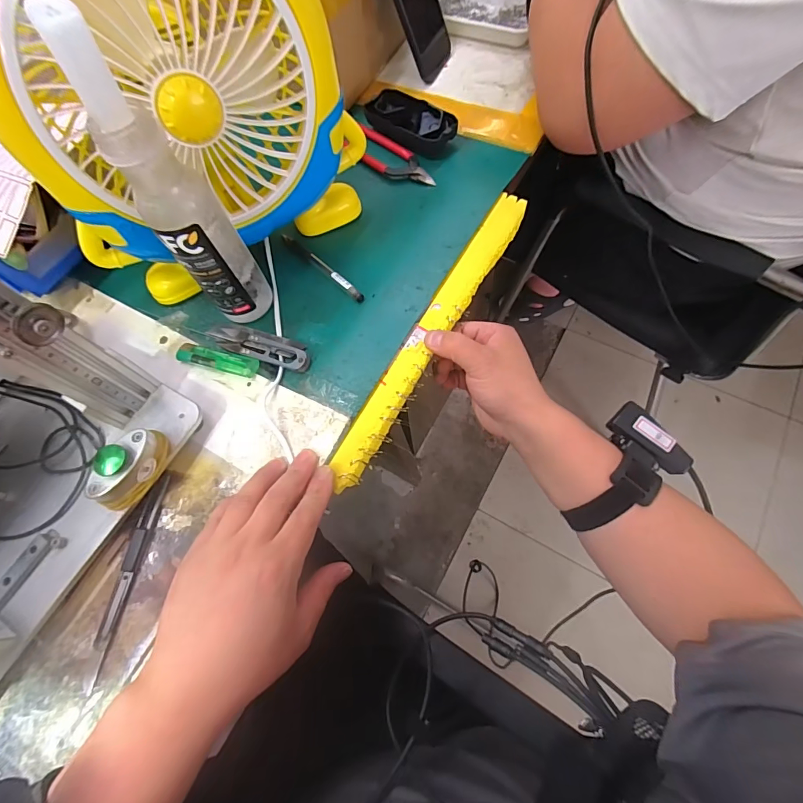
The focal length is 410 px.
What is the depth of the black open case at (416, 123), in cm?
47.8
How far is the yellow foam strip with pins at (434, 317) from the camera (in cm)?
37.4
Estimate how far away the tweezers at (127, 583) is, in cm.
31.6
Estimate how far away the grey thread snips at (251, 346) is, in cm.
37.7
